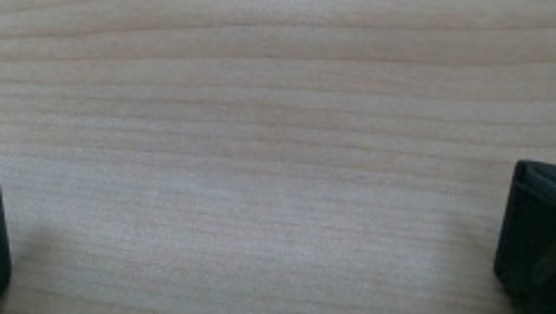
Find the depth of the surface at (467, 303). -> It's about 4.0 in away.
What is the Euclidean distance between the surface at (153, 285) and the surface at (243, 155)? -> Close to 1.3 in.
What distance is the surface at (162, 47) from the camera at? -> Maybe 4.6 in.
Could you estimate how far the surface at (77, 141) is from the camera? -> About 4.1 in.
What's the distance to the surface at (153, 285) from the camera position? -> Depth: 3.7 in.
